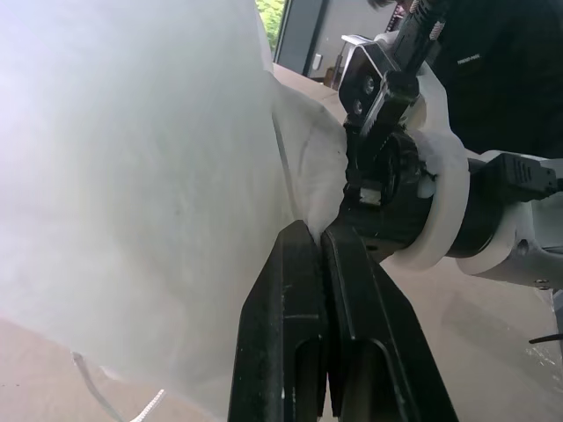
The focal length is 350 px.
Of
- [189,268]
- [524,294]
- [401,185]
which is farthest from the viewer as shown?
[524,294]

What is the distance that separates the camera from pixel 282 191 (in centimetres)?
10.0

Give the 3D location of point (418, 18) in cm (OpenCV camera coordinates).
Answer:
(4.7, -6.8, 11.9)

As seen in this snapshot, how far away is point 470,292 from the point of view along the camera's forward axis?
30.1 cm

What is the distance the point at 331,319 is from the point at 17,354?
7.18 inches

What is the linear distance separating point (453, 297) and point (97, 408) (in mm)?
265

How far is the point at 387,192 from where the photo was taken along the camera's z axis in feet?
0.430

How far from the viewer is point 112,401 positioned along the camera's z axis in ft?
0.542

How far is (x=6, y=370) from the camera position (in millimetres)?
163

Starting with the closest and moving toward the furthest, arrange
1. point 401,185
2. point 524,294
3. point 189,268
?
point 189,268 → point 401,185 → point 524,294

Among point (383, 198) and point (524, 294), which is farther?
point (524, 294)

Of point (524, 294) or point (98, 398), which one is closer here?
point (98, 398)

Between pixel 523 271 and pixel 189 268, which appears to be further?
pixel 523 271

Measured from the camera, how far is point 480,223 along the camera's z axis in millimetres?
144

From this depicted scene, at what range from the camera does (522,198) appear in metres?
0.140

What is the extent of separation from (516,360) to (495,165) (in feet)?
0.645

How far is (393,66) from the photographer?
13.0 centimetres

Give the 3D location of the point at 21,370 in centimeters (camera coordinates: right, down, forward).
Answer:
(-12.5, 7.5, 16.5)

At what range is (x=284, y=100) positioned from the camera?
0.371ft

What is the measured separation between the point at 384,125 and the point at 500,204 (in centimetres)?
6.6

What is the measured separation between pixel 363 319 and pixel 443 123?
0.352 ft

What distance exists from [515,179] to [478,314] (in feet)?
0.623

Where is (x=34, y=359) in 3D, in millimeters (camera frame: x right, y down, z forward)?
(-123, 72, 170)
